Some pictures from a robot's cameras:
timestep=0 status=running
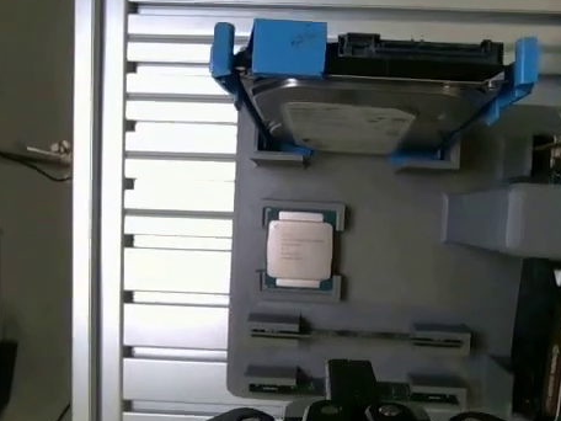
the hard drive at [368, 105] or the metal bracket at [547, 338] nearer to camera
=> The hard drive
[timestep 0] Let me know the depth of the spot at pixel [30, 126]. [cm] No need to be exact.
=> Roughly 130 cm
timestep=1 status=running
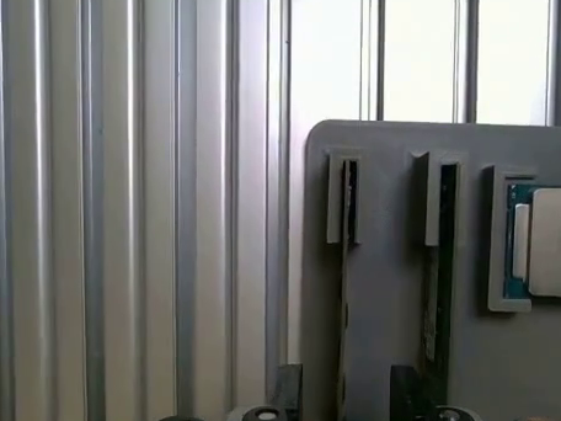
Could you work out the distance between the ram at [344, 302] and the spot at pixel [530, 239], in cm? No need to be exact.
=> Roughly 8 cm
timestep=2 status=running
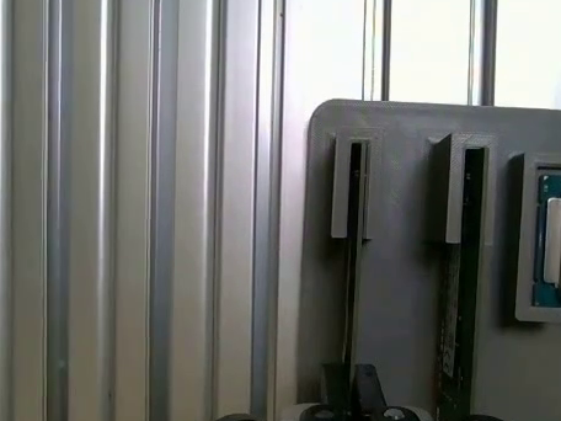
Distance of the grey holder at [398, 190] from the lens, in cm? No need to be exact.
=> Roughly 17 cm
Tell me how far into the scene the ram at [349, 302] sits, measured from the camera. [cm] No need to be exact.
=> Roughly 17 cm
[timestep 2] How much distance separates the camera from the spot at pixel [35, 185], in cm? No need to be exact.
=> Roughly 19 cm
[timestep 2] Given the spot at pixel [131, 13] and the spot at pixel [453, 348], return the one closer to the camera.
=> The spot at pixel [453, 348]
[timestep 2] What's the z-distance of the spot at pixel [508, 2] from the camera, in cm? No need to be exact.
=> Roughly 18 cm
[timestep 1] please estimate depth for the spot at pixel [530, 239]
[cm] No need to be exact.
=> Roughly 18 cm
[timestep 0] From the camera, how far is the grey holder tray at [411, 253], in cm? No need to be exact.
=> Roughly 32 cm
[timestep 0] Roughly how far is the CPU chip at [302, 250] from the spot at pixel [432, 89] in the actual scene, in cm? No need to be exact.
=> Roughly 16 cm
